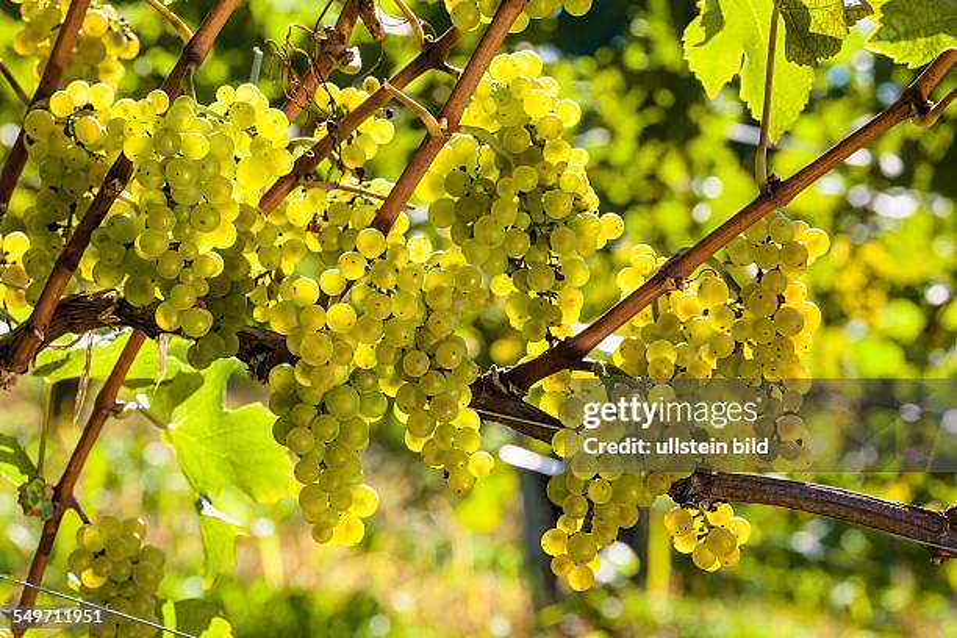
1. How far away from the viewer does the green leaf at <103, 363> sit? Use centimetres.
It's 107.0 centimetres away.
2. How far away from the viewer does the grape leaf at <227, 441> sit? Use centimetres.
It's 109.9 centimetres away.
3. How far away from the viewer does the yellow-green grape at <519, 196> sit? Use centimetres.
It's 86.0 centimetres away.
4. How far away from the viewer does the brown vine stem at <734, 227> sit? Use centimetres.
It's 84.3 centimetres away.
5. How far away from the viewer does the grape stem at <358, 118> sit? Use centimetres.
It's 86.4 centimetres away.
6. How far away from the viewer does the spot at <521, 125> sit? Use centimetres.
It's 86.3 centimetres away.
